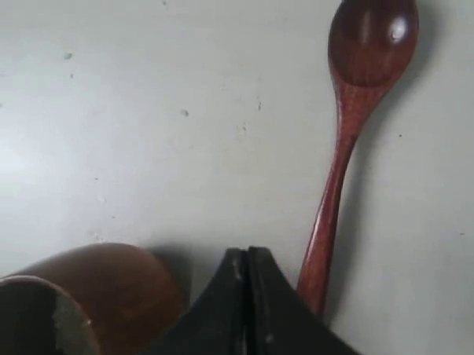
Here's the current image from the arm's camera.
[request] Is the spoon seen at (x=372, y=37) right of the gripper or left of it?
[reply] right
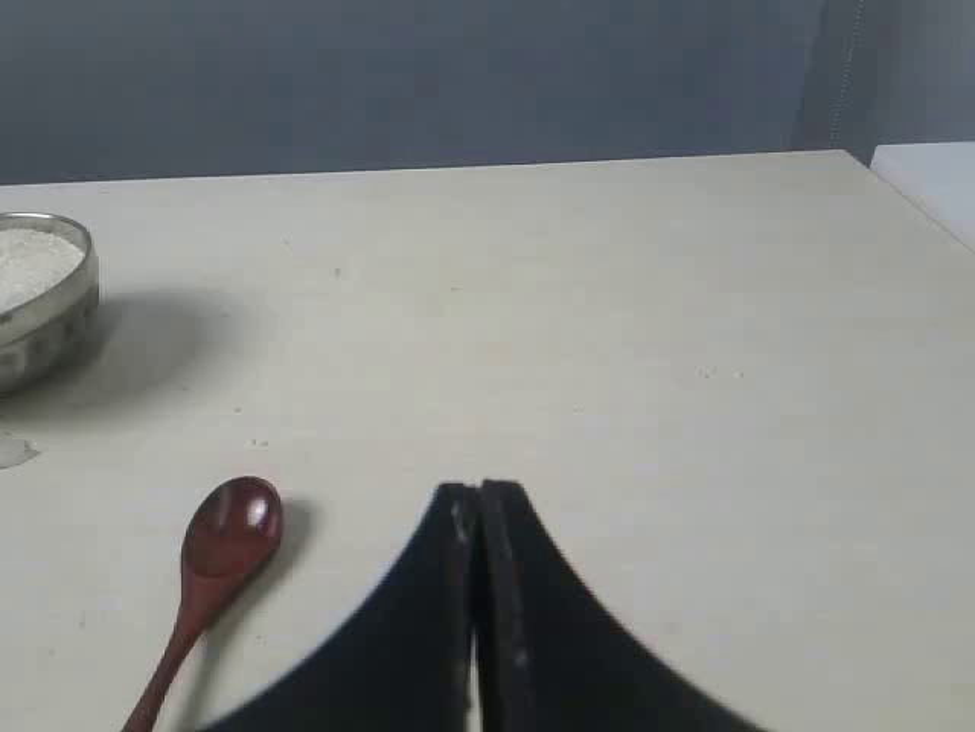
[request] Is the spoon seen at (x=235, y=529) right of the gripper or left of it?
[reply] left
